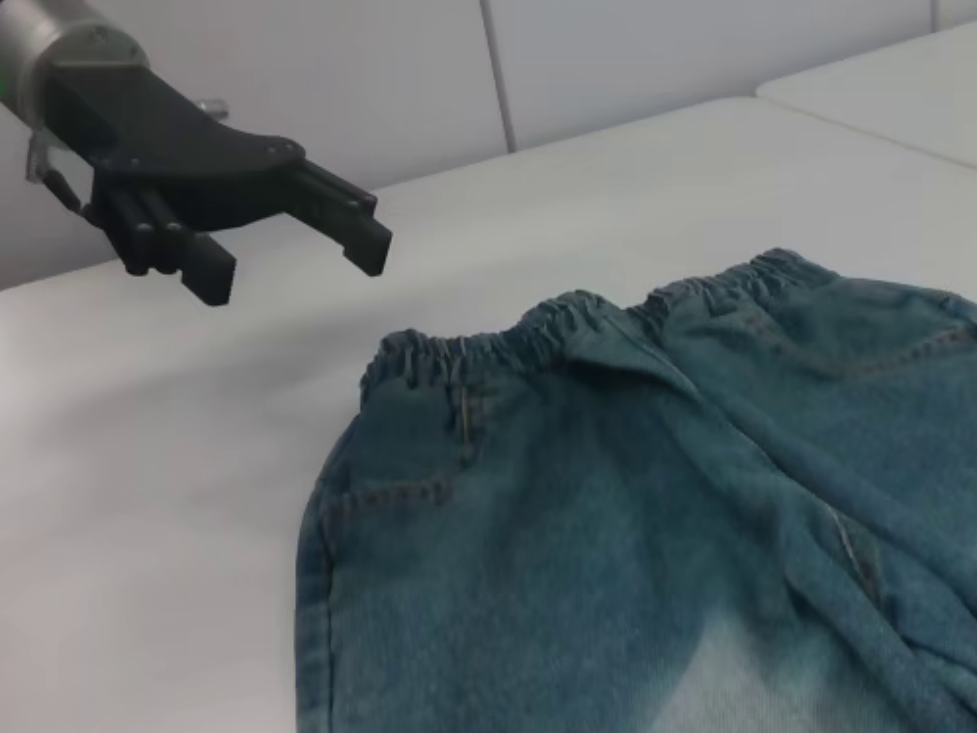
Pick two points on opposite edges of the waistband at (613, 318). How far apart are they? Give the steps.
Actual span ~ 23.2 cm
Edges: (365, 376), (825, 269)
Span in pixels = sqrt((825 - 365)**2 + (376 - 269)**2) = 472 px
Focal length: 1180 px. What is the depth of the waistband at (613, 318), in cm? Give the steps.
Distance = focal length * actual span / span in pixels = 1180 * 23.2 / 472 = 58.0 cm
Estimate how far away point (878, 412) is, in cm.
46.6
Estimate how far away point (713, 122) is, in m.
0.889
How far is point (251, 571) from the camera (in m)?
0.448
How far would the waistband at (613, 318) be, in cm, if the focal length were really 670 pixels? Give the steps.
Distance = focal length * actual span / span in pixels = 670 * 23.2 / 472 = 32.9 cm
